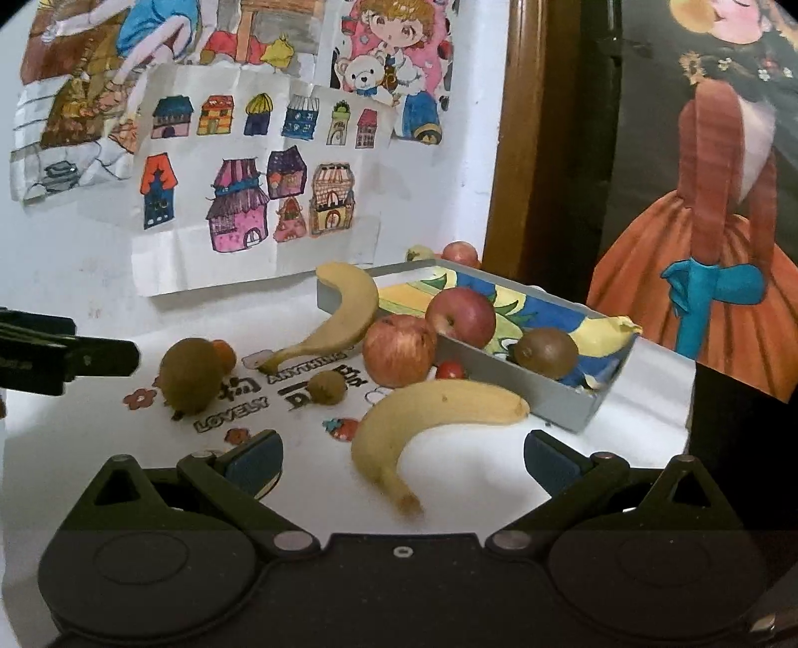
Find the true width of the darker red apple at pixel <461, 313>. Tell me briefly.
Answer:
About 6.8 centimeters, judging by the image.
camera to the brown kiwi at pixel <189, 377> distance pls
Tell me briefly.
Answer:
24.0 centimeters or so.
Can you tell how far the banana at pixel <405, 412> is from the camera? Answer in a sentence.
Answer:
It's roughly 25.2 centimeters from the lens.
